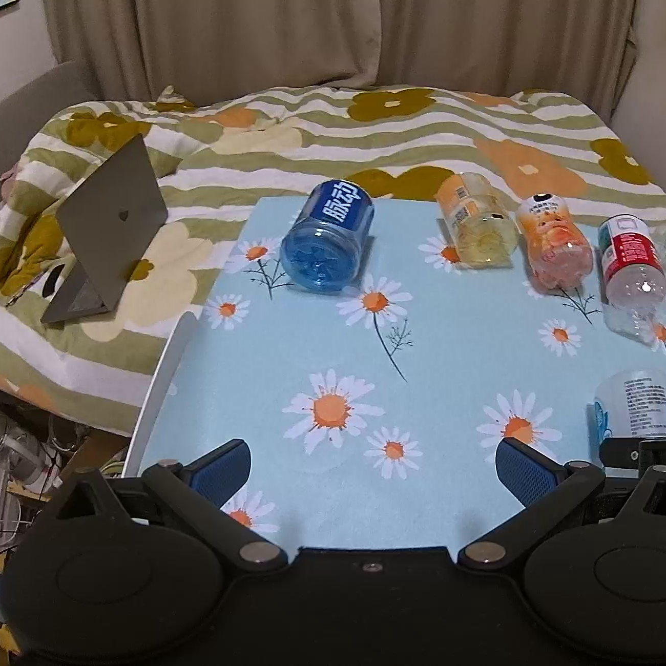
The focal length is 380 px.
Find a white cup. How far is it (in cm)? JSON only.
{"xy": [636, 405], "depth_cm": 20.8}
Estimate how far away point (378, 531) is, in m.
0.22
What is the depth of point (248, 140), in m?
0.82
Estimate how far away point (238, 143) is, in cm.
80.6
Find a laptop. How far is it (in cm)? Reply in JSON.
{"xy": [107, 226], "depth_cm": 50.3}
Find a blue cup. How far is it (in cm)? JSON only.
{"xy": [327, 238], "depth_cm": 28.3}
